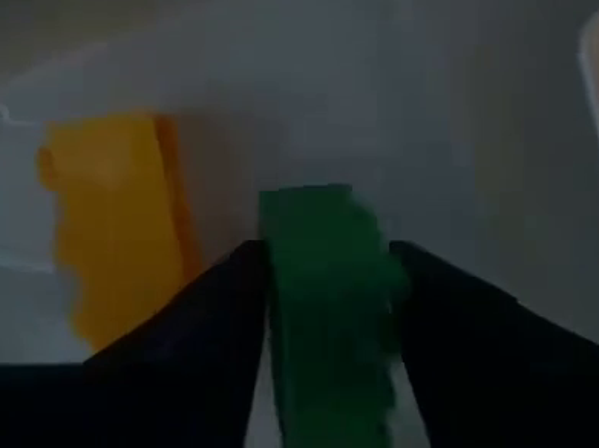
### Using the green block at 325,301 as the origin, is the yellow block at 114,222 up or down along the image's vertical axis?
Up

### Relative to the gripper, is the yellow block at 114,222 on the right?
No

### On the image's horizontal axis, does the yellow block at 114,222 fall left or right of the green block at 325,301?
Left

